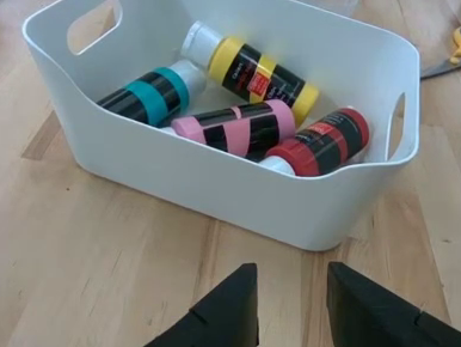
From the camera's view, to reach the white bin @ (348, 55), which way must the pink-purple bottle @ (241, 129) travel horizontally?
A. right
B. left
A
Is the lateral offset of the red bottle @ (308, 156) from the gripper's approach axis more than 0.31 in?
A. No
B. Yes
B
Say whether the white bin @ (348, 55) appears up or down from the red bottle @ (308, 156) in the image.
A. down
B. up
B
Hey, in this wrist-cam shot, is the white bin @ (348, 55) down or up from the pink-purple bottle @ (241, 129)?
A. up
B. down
A
